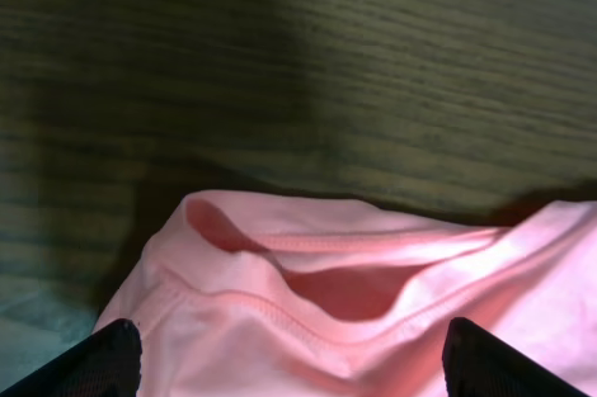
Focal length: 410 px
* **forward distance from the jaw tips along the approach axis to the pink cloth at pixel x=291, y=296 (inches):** 1.9
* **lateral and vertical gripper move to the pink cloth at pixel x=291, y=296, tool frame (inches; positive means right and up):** (0.1, -1.1)
